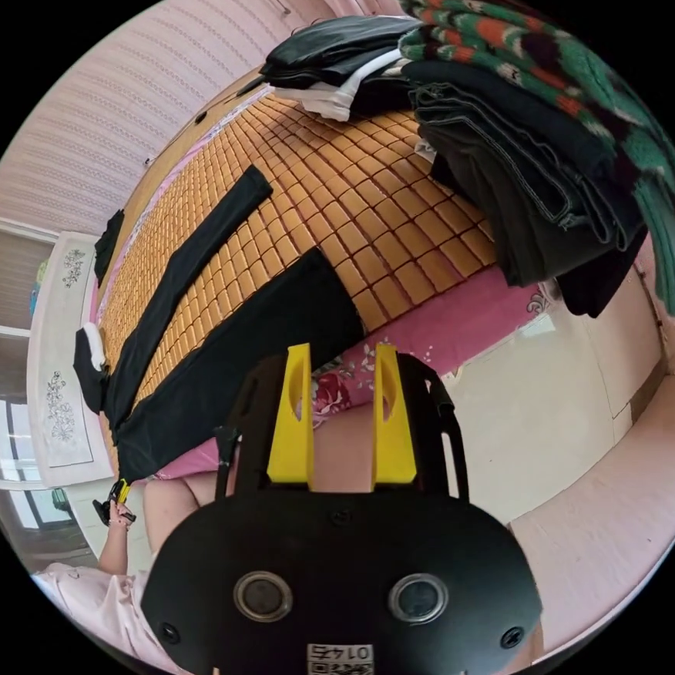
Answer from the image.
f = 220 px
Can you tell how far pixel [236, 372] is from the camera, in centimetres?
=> 24.0 cm
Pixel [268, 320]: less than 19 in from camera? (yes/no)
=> Yes
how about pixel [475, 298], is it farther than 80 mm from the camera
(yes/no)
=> Yes
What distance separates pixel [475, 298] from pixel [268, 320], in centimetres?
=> 20.2 cm
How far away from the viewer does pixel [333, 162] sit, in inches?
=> 8.8 in
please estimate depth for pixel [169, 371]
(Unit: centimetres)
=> 31.5 cm
